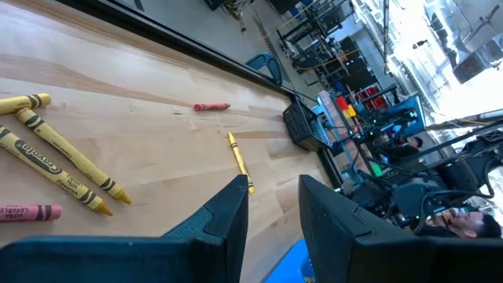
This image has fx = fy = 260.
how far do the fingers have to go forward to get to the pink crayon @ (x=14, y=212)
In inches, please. Looks like 0.7 in.
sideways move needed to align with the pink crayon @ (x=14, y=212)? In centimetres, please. Just about 14.0 cm left.
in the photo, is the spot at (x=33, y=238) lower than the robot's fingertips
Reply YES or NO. YES.
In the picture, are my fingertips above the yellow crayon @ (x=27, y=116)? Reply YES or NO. NO.
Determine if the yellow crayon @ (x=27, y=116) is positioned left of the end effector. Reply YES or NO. YES.
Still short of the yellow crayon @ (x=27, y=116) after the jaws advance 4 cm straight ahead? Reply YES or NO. YES.
